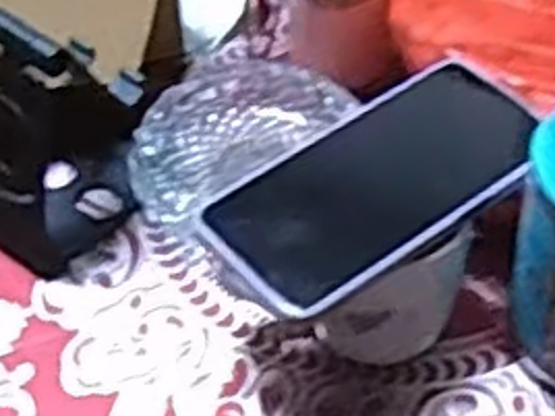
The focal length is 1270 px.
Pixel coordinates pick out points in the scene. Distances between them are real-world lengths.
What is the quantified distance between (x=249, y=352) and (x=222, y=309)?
0.098ft

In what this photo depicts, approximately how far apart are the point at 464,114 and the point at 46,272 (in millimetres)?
223

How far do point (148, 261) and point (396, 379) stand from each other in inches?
5.59

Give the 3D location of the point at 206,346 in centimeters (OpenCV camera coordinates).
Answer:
(-3.5, 6.7, 61.7)

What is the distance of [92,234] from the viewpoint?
662 mm

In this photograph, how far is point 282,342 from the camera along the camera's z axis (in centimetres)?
61.6

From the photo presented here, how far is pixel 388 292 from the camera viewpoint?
0.562 m

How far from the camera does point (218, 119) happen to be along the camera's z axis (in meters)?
0.695

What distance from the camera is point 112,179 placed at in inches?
26.91

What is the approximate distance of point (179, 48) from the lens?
2.413 ft

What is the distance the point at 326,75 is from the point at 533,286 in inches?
7.32

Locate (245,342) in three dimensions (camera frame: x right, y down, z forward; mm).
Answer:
(-16, 65, 618)

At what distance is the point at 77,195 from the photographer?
0.679 meters

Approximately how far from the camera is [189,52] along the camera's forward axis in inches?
29.58

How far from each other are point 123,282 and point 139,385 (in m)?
0.063

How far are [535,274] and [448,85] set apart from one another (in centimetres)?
10.2

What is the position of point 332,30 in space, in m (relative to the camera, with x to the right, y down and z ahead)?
(0.031, -0.100, 0.704)

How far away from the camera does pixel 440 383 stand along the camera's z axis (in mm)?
598
